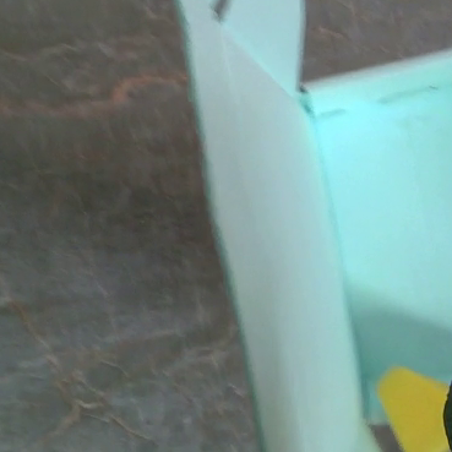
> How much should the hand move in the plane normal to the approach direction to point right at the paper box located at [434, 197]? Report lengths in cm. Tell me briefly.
Go 11 cm right and 3 cm down.
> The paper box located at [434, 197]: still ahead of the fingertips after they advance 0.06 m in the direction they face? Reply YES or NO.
YES
